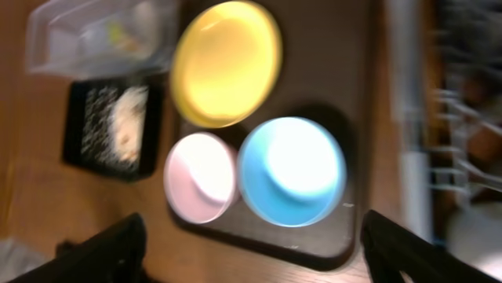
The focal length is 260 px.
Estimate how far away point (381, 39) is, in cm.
27.9
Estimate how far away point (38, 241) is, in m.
0.669
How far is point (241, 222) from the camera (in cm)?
35.9
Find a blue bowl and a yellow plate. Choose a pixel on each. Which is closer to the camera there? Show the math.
Blue bowl: at (286, 208), depth ≈ 30.6 cm
Yellow plate: at (229, 50), depth ≈ 38.3 cm
Compare the depths: 30.6 < 38.3
Closer to the camera: blue bowl
